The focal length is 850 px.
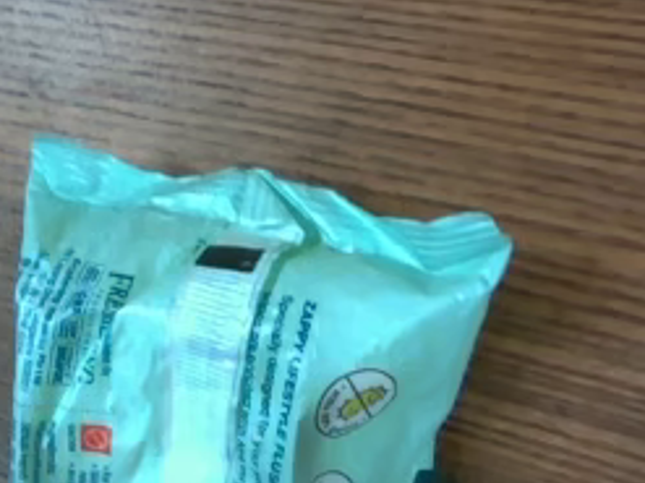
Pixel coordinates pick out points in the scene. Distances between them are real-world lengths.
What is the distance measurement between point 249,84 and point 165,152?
21mm

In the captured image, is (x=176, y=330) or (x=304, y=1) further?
(x=304, y=1)

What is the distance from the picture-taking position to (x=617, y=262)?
5.80 inches

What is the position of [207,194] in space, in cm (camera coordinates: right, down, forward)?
(-1.9, -0.8, 13.7)

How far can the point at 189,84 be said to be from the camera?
160 millimetres

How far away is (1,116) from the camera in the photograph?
0.553 feet

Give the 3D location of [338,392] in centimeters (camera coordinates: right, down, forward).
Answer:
(0.2, 2.1, 12.0)

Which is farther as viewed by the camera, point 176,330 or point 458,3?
point 458,3

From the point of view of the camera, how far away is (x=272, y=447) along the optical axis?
122mm

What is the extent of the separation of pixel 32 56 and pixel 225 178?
59mm

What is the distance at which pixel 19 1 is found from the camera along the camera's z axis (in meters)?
0.17

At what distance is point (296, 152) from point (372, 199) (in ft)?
0.05

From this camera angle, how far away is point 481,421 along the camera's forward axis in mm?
153

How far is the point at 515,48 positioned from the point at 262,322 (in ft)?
0.22

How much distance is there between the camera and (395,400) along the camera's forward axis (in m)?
0.12

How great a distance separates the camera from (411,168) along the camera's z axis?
0.15 m

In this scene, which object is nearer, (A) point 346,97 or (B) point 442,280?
(B) point 442,280

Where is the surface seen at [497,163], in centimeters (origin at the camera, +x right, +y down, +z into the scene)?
(2.9, -1.3, 15.0)

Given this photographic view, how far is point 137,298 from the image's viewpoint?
12.7 cm

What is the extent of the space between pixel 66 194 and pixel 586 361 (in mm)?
91

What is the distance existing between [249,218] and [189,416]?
0.03 metres
